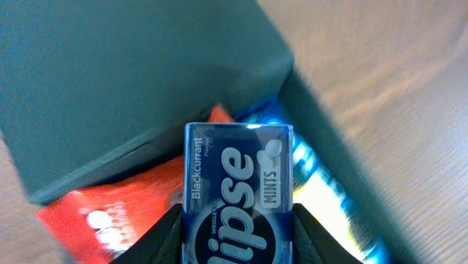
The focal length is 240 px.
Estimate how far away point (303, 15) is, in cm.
27.5
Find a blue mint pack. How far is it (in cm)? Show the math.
Location: (238, 218)
Edge pixels: (183, 193), (292, 193)
Size in pixels = 292 - 183 = 109 px
Actual size: about 3.7 cm
Depth = focal length * actual size / size in pixels = 240 * 3.7 / 109 = 8.1 cm
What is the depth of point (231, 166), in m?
0.080
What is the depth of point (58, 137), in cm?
15.7
